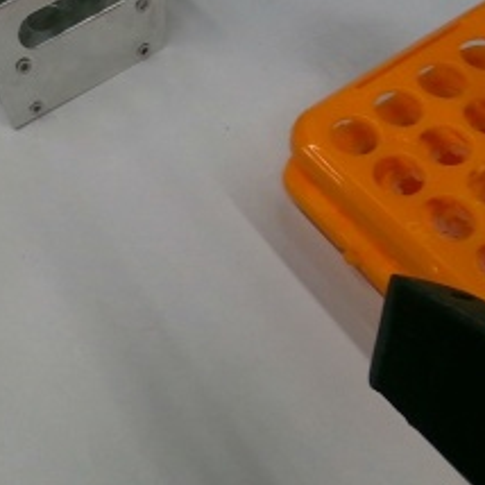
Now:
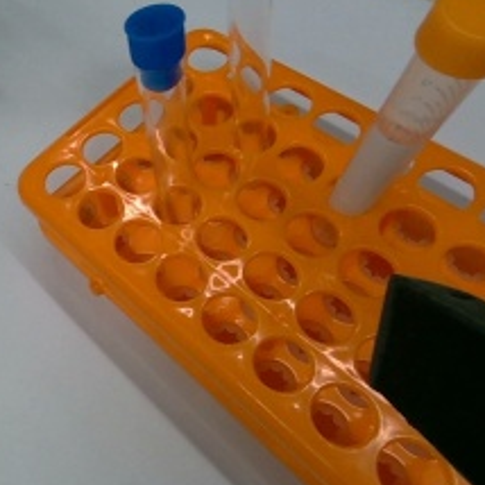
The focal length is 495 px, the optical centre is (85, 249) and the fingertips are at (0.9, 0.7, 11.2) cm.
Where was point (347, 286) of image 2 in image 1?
out of view
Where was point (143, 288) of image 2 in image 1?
[461, 269]
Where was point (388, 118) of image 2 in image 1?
out of view
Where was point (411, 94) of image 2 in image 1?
out of view
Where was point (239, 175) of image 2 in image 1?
out of view
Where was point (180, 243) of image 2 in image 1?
out of view
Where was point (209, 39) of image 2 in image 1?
out of view
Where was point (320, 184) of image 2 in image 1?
out of view
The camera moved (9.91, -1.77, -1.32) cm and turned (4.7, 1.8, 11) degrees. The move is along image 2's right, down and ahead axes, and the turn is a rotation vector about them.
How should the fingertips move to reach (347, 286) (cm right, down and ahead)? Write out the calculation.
Match in image 1: out of view, so can't triangulate
Depth by eye ≈ 16.7 cm
Right of the camera = (x - centre x) × depth / focal length = (347 - 85) × 16.7 / 495 = 8.8 cm
Down from the camera = (y - centre y) × depth / focal length = (286 - 249) × 16.7 / 495 = 1.2 cm
Offset = (right, down, depth) - fingertips = (8.8, 1.2, 16.7) - (0.9, 0.7, 11.2) = (7.9, 0.5, 5.5) cm
Between the fingers? no
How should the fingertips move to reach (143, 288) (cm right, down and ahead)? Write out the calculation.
Match in image 1: (461, 269)
Lens distortion: small
With the camera's turn undone = (461, 269) rotated by (-4.7, -1.8, -11) degrees = (438, 239)
Shift in x = 438 - 143 = 295 px
Pixels from centre = 438 - 85 = 353 px
Depth = (focal length × move right - pixels from centre × move ahead) / shift = (495 × 9.91 - 353 × (-1.32)) / 295 = (4905.45 - (-465.96)) / 295 = 5371.41 / 295 = 18.2 cm
Right of the camera = (x - centre x) × depth / focal length = (143 - 85) × 18.2 / 495 = 2.1 cm
Down from the camera = (y - centre y) × depth / focal length = (288 - 249) × 18.2 / 495 = 1.4 cm
Offset = (right, down, depth) - fingertips = (2.1, 1.4, 18.2) - (0.9, 0.7, 11.2) = (1.2, 0.7, 7.0) cm
Between the fingers? no
